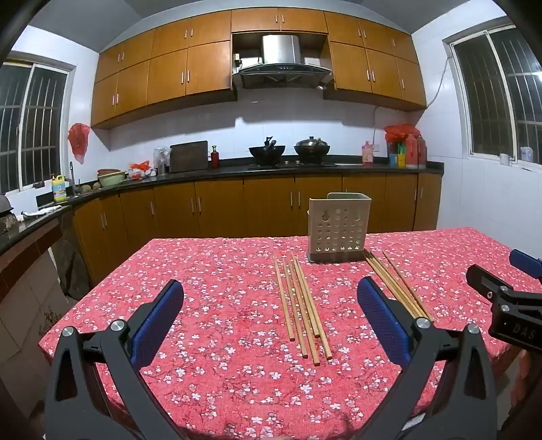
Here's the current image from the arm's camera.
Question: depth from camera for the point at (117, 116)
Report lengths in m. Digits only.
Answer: 1.486

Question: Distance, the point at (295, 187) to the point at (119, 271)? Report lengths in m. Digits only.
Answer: 1.324

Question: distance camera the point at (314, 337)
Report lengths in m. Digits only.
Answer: 0.246

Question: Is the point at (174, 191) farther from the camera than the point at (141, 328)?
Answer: Yes

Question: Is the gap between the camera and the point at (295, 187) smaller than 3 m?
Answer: Yes

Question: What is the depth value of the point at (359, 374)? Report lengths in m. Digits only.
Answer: 0.177

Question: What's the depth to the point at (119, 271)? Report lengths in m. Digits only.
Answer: 0.397

